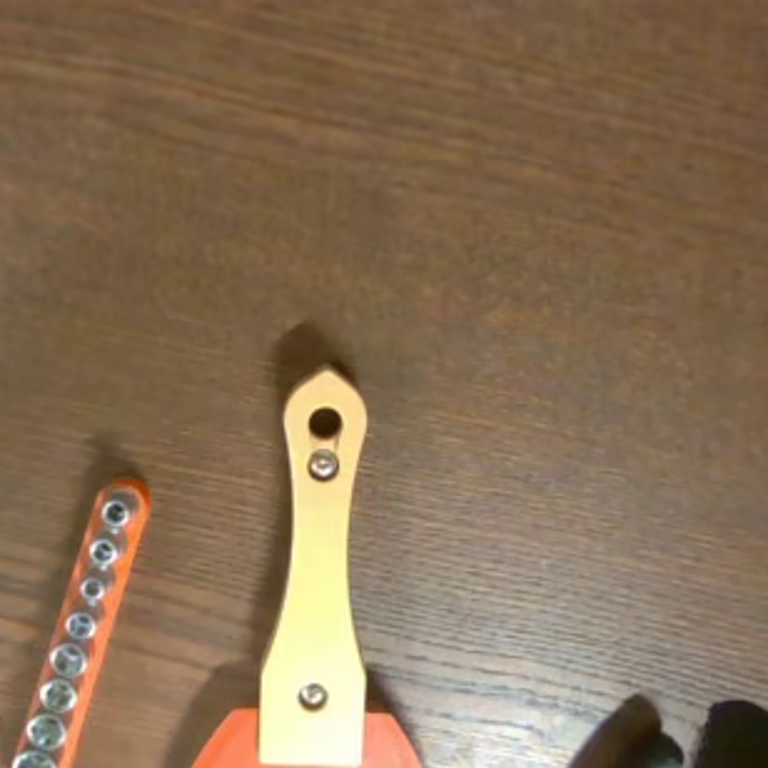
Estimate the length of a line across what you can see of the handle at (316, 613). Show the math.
Actual size ≈ 13.1 cm
Opposite edges: (310, 763), (326, 369)
Size in pixels = sqrt((326 - 310)^2 + (763 - 369)^2) = 394 px
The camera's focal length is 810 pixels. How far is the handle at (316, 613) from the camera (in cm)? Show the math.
Distance = focal length * actual size / size in pixels = 810 * 13.1 / 394 = 26.9 cm
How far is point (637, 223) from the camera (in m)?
0.249
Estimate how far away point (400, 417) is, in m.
0.260
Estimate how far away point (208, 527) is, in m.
0.266
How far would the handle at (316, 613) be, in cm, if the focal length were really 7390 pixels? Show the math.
Distance = focal length * actual size / size in pixels = 7390 * 13.1 / 394 = 245.7 cm
